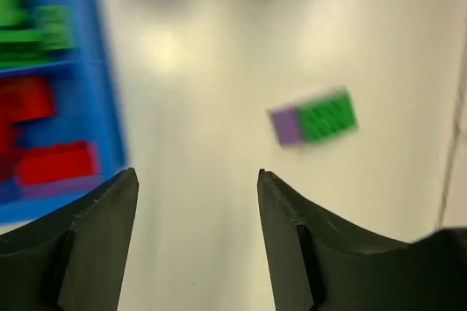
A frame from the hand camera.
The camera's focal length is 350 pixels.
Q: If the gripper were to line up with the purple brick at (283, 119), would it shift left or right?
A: right
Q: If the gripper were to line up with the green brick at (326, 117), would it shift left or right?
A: right
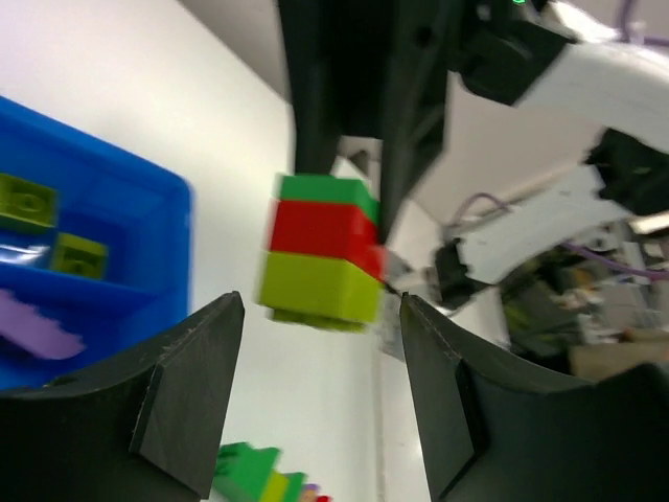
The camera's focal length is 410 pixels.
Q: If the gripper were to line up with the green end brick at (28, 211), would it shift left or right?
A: left
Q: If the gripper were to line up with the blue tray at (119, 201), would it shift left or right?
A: left
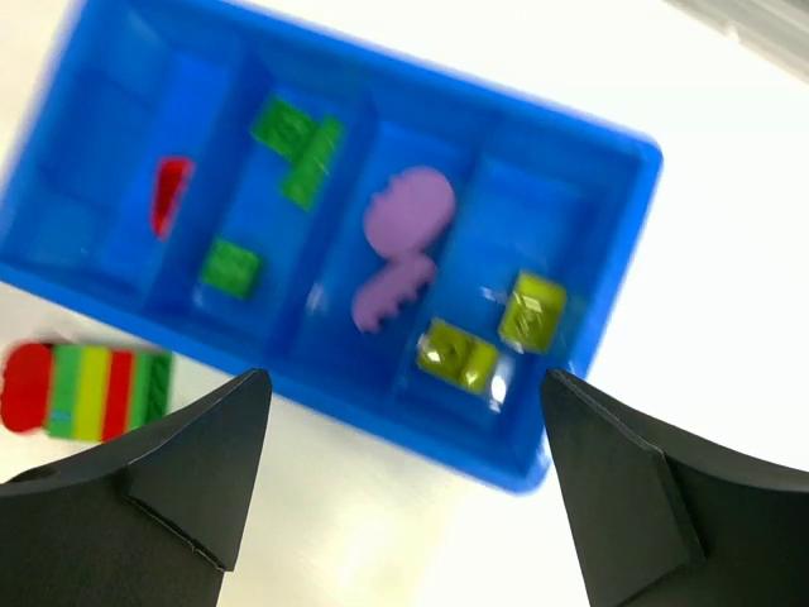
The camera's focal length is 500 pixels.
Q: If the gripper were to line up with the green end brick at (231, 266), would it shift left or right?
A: left
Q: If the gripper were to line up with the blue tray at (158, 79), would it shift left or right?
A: left
